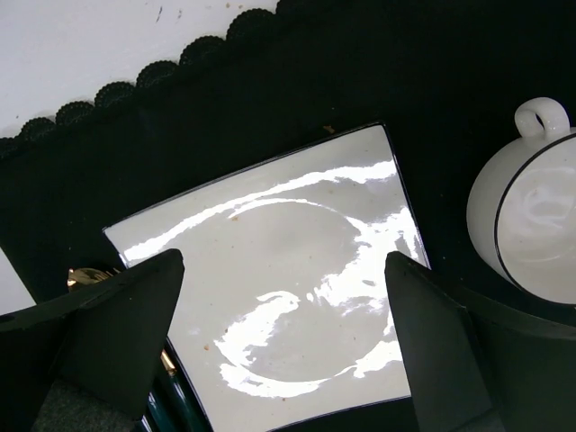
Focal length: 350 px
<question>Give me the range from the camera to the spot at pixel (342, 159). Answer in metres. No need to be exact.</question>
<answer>0.24 m</answer>
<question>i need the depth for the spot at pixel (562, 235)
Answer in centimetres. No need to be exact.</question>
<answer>25 cm</answer>
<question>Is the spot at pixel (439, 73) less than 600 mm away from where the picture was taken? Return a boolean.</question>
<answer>true</answer>
